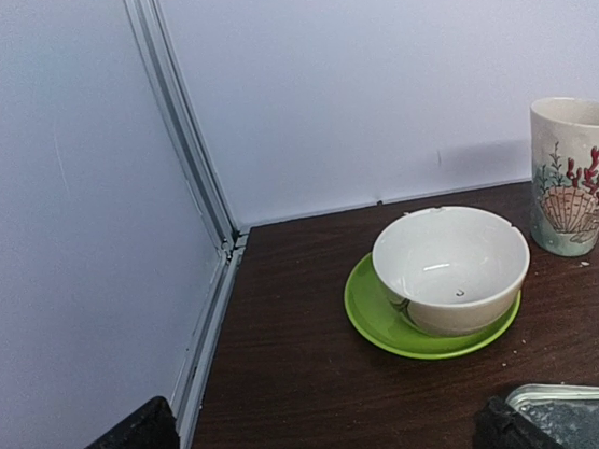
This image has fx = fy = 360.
1. I'd like the distance from the camera to the spot at (374, 37). No need to be exact.
38 cm
2. Need depth of the spot at (518, 1) from the camera. No need to be exact.
33 cm
3. What's the camera depth reading for the spot at (289, 379)? No need to be exact.
27 cm
4. How far into the scene is the spot at (374, 220), counting from the camera? No need to be exact.
44 cm
5. What's the depth of the spot at (303, 218) in this frame? No need to be exact.
48 cm
6. I'm trying to figure out if the spot at (63, 392) or the spot at (326, 353) is closer to the camera. Which?
the spot at (63, 392)
